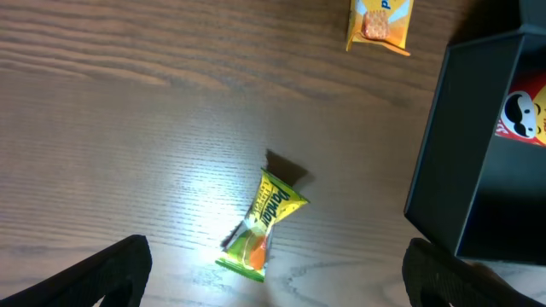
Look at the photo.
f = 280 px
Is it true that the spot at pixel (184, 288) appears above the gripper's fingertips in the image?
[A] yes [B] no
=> [B]
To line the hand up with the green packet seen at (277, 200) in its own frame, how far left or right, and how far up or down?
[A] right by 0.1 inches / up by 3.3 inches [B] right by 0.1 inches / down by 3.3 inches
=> [B]
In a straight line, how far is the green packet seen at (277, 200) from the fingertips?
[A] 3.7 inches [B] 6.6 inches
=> [B]
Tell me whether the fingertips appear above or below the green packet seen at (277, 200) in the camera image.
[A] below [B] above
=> [A]
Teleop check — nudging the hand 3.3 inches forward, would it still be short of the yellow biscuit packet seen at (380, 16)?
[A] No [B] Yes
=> [B]
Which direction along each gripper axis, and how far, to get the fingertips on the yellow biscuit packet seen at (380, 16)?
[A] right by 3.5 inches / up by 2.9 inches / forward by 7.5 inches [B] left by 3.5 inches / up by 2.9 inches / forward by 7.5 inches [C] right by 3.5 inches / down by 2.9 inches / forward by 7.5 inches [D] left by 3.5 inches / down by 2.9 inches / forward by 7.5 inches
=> [A]
